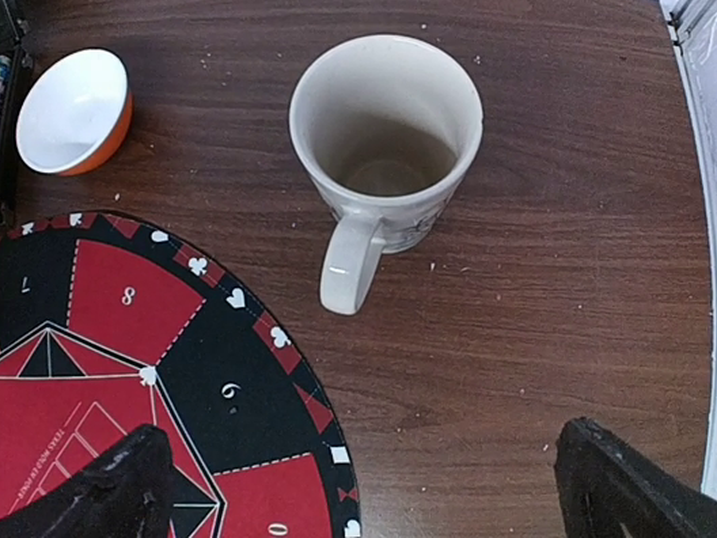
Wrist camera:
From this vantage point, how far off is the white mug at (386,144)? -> about 32.0 centimeters
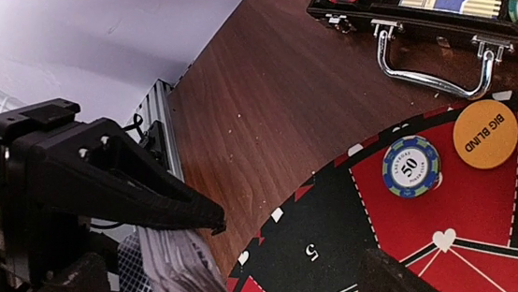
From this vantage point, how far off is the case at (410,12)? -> about 21.2 centimeters
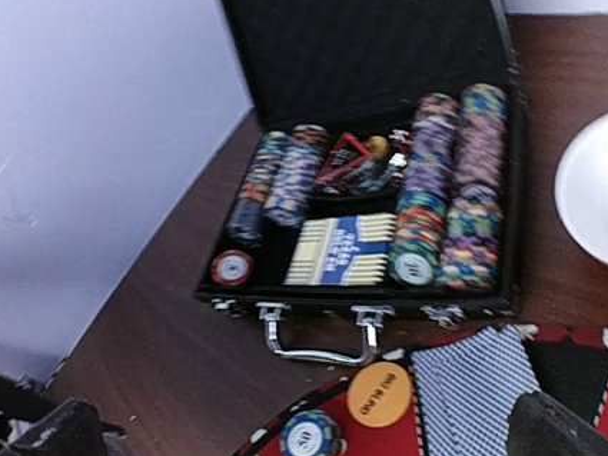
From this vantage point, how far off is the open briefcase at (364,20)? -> about 45.4 centimeters
